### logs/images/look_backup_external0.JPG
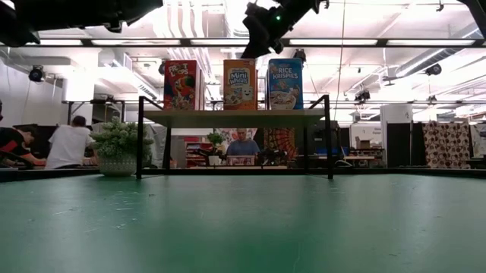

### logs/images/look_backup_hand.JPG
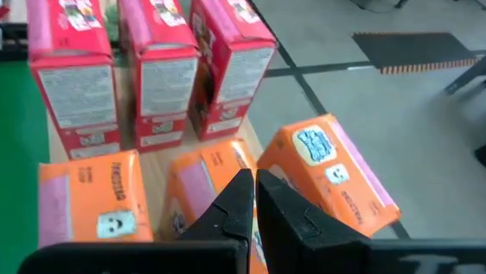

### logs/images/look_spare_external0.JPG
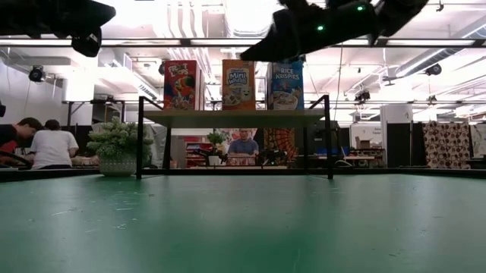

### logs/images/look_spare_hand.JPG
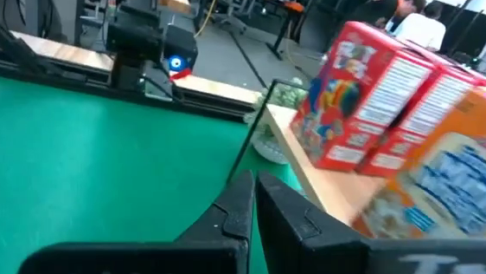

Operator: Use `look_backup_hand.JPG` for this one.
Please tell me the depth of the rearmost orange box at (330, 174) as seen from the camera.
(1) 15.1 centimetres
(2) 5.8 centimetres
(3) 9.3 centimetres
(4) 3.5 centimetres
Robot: 1
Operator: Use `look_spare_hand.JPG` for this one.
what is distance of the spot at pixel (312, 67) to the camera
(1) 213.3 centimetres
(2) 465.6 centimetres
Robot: 2
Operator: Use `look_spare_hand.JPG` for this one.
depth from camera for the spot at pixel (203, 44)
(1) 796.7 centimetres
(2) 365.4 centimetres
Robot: 2
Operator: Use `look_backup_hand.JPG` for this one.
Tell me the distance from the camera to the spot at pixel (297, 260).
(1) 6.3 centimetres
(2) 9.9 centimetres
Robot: 1
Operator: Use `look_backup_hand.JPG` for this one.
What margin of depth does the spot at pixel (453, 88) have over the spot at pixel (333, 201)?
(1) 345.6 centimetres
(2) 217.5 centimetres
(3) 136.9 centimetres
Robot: 2
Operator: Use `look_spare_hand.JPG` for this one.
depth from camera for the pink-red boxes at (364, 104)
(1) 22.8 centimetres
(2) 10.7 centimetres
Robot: 1
